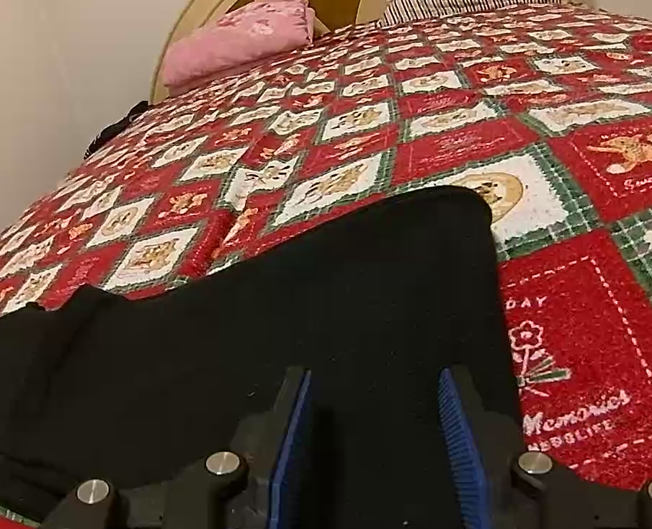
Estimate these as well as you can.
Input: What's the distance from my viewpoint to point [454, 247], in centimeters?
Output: 15.1 cm.
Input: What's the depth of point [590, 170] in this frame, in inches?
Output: 6.8 in.
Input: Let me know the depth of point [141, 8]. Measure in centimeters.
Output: 171.8 cm.
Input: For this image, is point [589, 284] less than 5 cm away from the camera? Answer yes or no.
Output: No.
